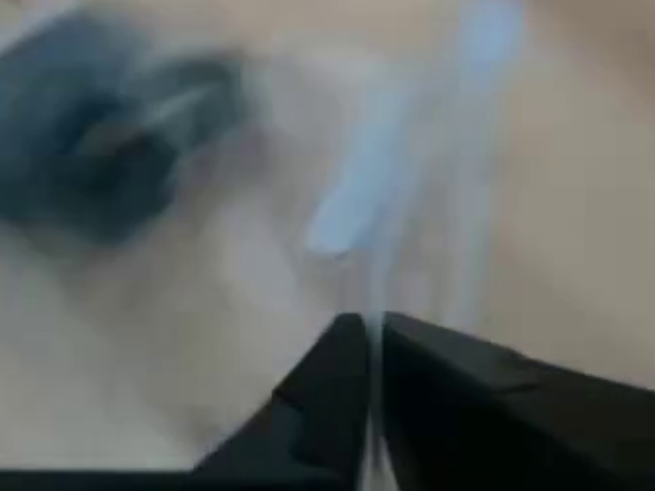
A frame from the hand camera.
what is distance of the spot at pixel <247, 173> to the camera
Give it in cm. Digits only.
16.6
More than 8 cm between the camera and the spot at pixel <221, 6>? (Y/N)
Y
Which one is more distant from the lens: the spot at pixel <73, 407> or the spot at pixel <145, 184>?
spot at pixel <145, 184>
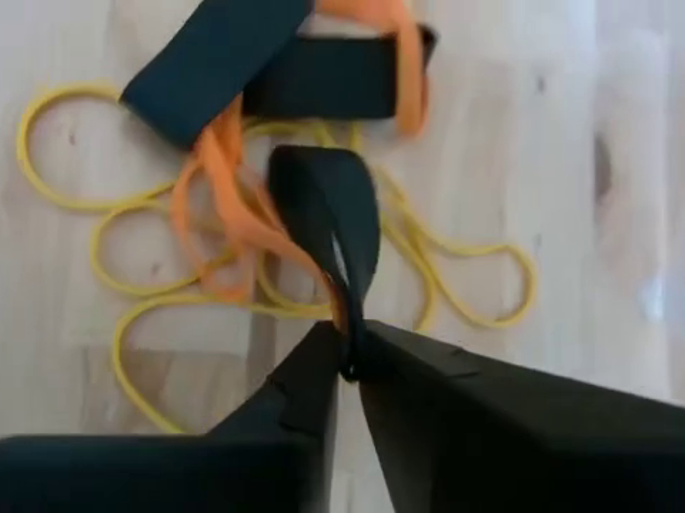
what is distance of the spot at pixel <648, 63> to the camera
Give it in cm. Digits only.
21.0
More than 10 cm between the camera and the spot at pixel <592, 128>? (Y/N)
Y
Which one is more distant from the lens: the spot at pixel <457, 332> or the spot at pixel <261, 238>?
spot at pixel <457, 332>
